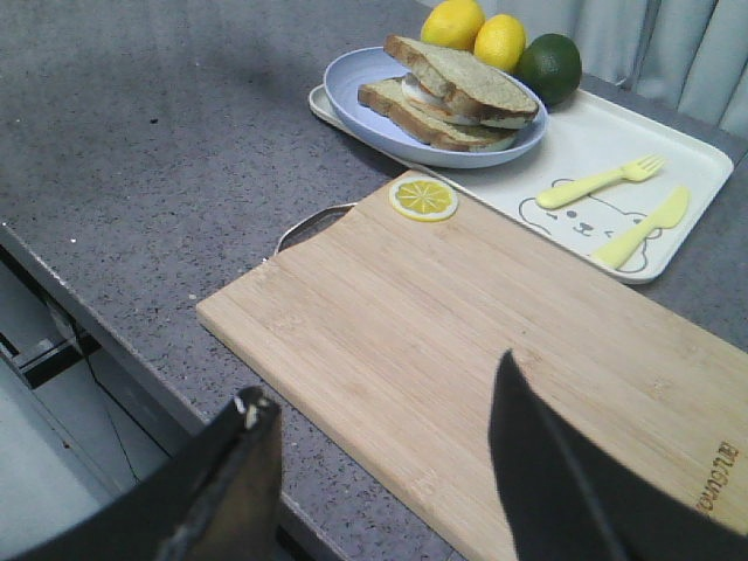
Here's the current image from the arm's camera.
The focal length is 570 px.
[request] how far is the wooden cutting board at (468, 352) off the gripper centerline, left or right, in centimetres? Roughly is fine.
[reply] Best guess: 6 cm right.
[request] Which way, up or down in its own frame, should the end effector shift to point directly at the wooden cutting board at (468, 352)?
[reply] Move down.
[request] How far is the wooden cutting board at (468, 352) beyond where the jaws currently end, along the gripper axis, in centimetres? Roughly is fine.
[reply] Still 23 cm.
